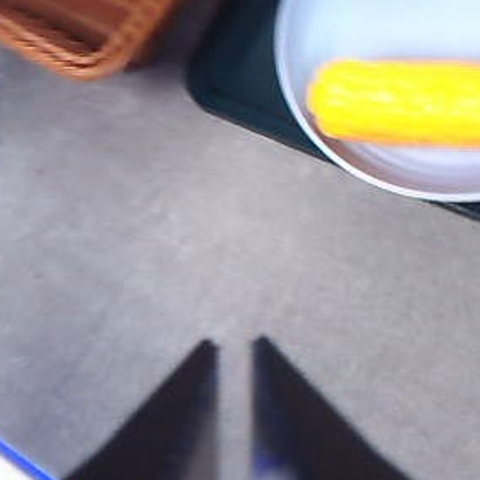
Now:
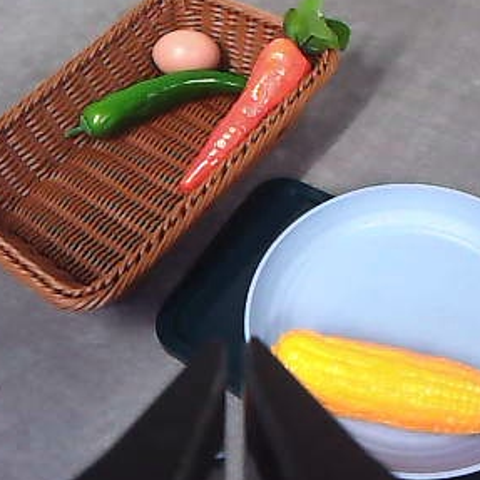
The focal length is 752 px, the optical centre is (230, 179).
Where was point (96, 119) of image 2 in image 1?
out of view
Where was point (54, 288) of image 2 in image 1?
[64, 60]
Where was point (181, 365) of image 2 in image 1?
[220, 121]
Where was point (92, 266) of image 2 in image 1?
[103, 29]
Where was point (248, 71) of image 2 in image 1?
out of view
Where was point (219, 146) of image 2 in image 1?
out of view
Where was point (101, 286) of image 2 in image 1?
[114, 49]
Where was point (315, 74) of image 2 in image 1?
out of view
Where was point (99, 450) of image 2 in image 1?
[149, 217]
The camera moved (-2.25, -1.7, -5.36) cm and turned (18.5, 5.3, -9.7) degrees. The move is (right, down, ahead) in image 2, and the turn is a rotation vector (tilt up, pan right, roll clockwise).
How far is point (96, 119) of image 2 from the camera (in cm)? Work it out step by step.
Same point in image 1: out of view, so can't triangulate
Depth by eye ≈ 59.8 cm
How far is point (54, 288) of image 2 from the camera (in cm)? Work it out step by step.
Same point in image 1: (64, 60)
Lens distortion: small
Corrected for the turn = (64, 60) rotated by (-18.5, -5.3, 9.7) degrees = (-8, 271)
Shift in x = -8 − 54 = -62 px
Pixels from centre = -8 − 230 = -238 px
Depth = (focal length × move right − pixels from centre × move ahead) ÷ shift = (752 × (-2.25) − (-238) × (-5.36)) ÷ (-62) = (-1692 − 1275.68) ÷ (-62) = -2967.68 ÷ (-62) = 47.9 cm
